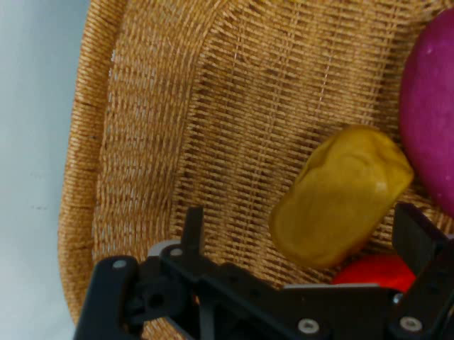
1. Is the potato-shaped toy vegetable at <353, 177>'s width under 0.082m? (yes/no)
yes
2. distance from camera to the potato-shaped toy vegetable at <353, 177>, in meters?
0.231m
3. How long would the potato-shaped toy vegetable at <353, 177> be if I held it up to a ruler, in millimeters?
88mm
